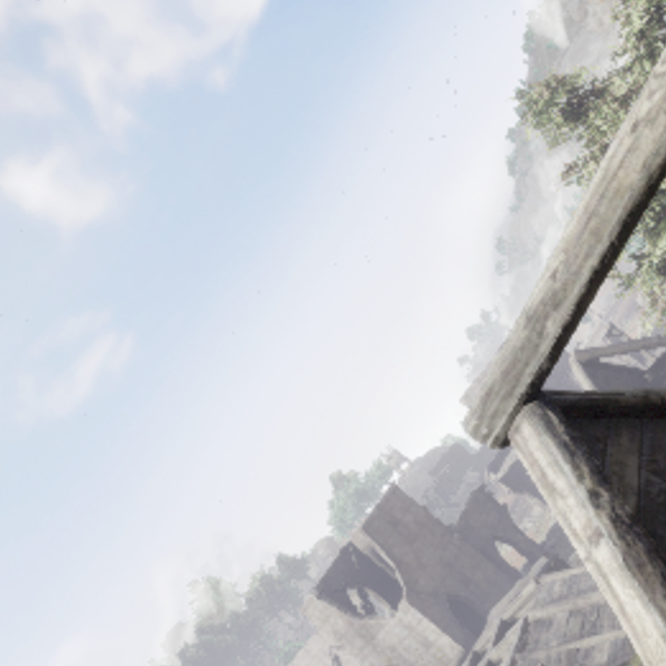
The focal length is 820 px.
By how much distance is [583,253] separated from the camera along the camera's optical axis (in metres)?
5.87

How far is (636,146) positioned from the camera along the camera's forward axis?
17.9 feet

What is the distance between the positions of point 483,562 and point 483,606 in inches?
109

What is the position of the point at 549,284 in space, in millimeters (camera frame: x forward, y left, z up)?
(6087, -1705, 389)

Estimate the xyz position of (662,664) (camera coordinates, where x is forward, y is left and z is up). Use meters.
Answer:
(4.41, -1.80, -1.75)

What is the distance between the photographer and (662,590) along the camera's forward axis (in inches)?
184

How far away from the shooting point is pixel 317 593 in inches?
1859

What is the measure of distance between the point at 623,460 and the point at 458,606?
4659 centimetres

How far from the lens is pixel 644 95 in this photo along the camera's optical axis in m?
5.41

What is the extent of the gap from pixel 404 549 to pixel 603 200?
42471mm

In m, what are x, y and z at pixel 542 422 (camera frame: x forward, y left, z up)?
(6.22, -1.65, -0.66)

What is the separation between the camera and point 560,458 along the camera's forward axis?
5843mm

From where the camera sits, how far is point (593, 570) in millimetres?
5181

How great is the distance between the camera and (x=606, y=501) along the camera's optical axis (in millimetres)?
5363

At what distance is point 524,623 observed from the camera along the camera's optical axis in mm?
31105
